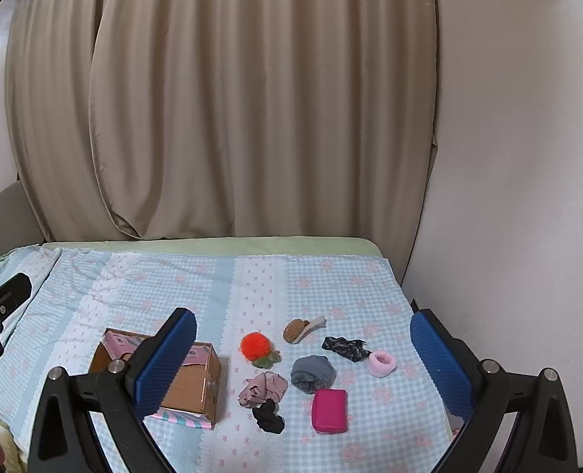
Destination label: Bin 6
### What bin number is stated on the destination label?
Bin 6

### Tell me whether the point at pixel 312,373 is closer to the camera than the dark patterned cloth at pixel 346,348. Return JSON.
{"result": true}

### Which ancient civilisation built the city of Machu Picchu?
Machu Picchu was built by the Inca civilisation.

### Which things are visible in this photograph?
The photograph shows a checked cover, an open cardboard box, several small soft-looking items, a curtain, pale walls and black gripper arms with blue pads.

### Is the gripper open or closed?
Open

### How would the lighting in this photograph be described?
The scene is lit by soft, fairly even light without harsh shadows.

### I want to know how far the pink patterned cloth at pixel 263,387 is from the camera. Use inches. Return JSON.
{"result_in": 19.1}

